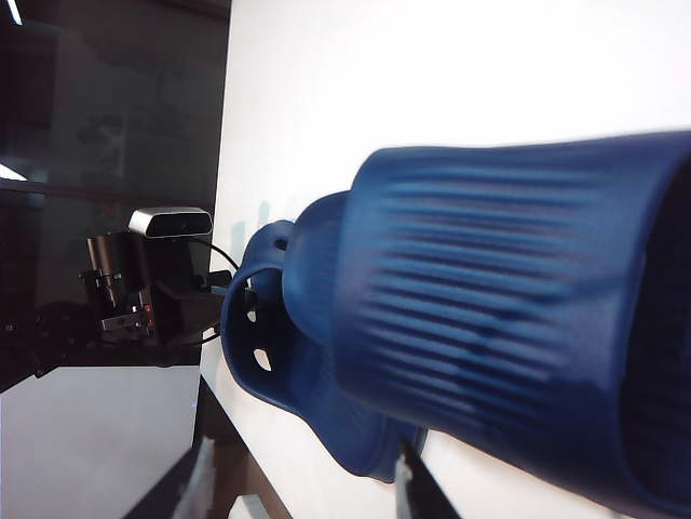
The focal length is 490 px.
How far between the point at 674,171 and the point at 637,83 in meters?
0.075

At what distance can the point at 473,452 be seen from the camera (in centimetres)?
23.7

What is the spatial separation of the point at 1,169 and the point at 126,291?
257.0 centimetres

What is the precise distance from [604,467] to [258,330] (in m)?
0.328

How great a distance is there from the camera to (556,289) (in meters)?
0.131

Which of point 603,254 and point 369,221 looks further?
point 369,221

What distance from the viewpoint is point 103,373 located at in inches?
42.34

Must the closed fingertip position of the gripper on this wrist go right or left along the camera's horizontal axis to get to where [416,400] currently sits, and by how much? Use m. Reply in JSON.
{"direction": "right", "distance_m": 0.030}

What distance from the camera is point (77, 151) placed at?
2.648 meters

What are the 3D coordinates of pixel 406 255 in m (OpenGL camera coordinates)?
(0.018, 0.001, -0.157)

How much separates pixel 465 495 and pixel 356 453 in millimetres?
72

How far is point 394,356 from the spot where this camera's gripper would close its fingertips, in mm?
69

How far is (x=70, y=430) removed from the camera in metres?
1.049

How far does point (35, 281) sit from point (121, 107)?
1043 millimetres

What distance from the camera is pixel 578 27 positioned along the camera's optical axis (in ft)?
0.665

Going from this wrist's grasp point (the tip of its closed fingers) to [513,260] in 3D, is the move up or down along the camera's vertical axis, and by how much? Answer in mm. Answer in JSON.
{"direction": "up", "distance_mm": 37}

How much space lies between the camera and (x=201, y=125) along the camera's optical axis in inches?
115.90

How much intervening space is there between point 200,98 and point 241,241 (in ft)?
8.442

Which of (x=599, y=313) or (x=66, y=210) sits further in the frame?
(x=66, y=210)

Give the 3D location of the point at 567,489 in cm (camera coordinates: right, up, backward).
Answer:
(6.3, -6.7, -14.4)

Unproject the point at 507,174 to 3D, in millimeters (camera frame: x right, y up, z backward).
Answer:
(46, 25, -146)

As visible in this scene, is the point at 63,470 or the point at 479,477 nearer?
the point at 479,477

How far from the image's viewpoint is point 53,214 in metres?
2.614

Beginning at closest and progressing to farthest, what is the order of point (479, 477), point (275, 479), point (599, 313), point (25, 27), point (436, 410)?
point (599, 313) → point (436, 410) → point (479, 477) → point (275, 479) → point (25, 27)

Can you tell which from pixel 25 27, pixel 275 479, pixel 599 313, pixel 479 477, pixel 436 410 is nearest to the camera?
pixel 599 313

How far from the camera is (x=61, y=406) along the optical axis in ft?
3.409

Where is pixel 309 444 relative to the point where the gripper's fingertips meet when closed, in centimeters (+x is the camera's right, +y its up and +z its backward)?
(-2.6, -11.7, -31.1)
